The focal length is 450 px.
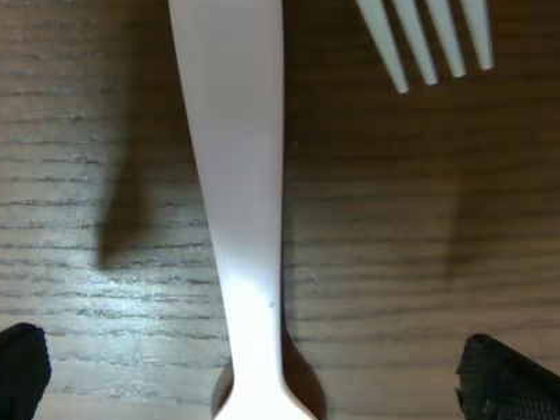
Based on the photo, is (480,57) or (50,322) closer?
(480,57)

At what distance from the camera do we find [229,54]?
0.309 feet

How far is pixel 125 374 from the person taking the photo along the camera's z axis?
0.124 meters

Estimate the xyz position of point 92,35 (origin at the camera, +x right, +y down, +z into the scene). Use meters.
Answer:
(-0.040, -0.037, 0.093)

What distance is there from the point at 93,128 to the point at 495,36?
0.089m

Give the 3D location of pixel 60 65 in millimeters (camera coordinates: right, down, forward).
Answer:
(-48, -32, 95)

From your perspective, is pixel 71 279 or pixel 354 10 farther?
pixel 71 279

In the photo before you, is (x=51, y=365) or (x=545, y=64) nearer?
(x=545, y=64)

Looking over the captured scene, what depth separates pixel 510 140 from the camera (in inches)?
4.05

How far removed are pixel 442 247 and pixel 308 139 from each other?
0.139 feet

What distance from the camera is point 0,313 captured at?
0.382ft

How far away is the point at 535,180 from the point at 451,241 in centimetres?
2.3

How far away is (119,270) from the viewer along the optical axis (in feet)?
0.369

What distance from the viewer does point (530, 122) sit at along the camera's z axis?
0.102 metres

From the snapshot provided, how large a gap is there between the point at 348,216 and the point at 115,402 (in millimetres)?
86

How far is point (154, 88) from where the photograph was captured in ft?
0.319

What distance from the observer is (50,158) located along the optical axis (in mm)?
102

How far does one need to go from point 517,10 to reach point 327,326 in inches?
3.29

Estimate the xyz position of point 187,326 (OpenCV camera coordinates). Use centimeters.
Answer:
(-2.5, 3.1, 11.9)

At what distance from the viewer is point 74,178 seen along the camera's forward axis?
0.104 metres

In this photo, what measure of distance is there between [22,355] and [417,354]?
95 mm
